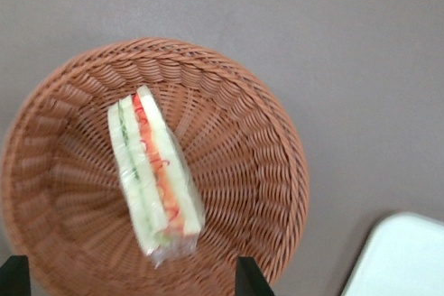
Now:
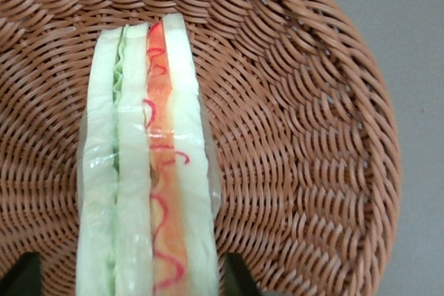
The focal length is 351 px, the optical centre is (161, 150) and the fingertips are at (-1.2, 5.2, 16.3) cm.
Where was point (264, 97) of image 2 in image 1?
[212, 107]
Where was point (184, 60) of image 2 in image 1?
[154, 112]
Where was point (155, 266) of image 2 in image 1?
[166, 214]
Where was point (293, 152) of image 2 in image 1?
[241, 132]
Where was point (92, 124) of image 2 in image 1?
[120, 160]
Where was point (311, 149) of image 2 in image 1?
[248, 127]
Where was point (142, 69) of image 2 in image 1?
[135, 124]
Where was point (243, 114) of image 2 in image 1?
[202, 122]
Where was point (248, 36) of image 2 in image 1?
[188, 80]
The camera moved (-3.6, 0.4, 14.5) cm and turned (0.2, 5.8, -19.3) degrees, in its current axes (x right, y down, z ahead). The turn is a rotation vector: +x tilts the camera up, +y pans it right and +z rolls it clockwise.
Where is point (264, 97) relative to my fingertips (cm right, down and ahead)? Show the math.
In image 1: (212, 107)
Lens distortion: small
Without the rotation = (212, 107) rotated by (-0.2, -5.8, 19.3) degrees = (188, 122)
Shift in x = 188 − 264 = -76 px
Pixels from centre = 188 − 161 = 27 px
Depth = (focal length × move right − pixels from centre × move ahead) / shift = (351 × (-3.6) − 27 × 14.5) / (-76) = (-1263.6 − 391.5) / (-76) = -1655.1 / (-76) = 21.8 cm
Right of the camera = (x − centre x) × depth / focal length = (264 − 161) × 21.8 / 351 = 6.4 cm
Down from the camera = (y − centre y) × depth / focal length = (97 − 150) × 21.8 / 351 = -3.3 cm
From the fingertips = (right, down, depth) − fingertips = (6.4, -3.3, 21.8) − (-1.2, 5.2, 16.3) = (7.6, -8.5, 5.5) cm
If I closed now, would that point be between the fingertips? no
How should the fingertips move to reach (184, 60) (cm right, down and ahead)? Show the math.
In image 1: (154, 112)
Lens distortion: small
Without the rotation = (154, 112) rotated by (-0.2, -5.8, 19.3) degrees = (132, 107)
Shift in x = 132 − 184 = -52 px
Pixels from centre = 132 − 161 = -29 px
Depth = (focal length × move right − pixels from centre × move ahead) / shift = (351 × (-3.6) − (-29) × 14.5) / (-52) = (-1263.6 − (-420.5)) / (-52) = -843.1 / (-52) = 16.2 cm
Right of the camera = (x − centre x) × depth / focal length = (184 − 161) × 16.2 / 351 = 1.1 cm
Down from the camera = (y − centre y) × depth / focal length = (60 − 150) × 16.2 / 351 = -4.2 cm
From the fingertips = (right, down, depth) − fingertips = (1.1, -4.2, 16.2) − (-1.2, 5.2, 16.3) = (2.3, -9.4, -0.1) cm
If I closed now, would that point be between the fingertips? no
